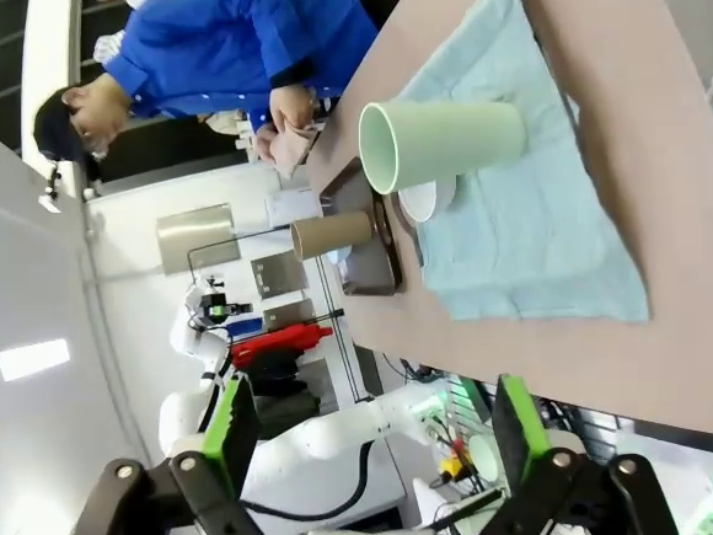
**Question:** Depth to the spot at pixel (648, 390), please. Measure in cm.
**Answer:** 34.9 centimetres

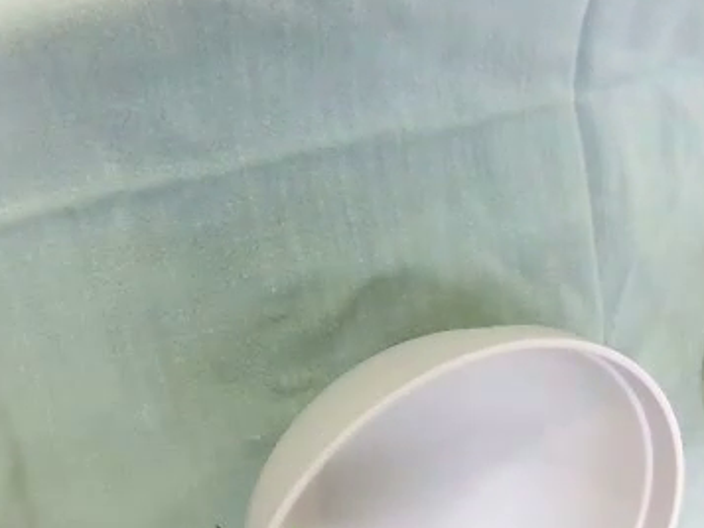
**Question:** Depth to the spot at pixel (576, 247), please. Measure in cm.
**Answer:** 19.9 centimetres

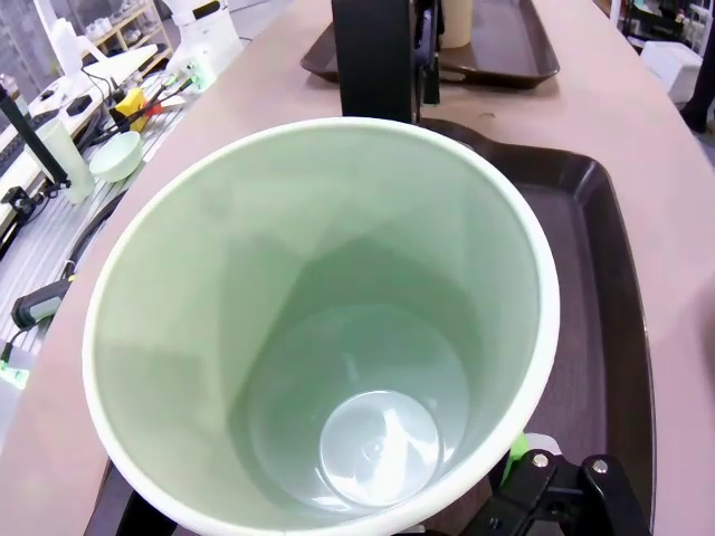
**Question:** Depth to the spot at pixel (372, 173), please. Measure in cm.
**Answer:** 11.1 centimetres

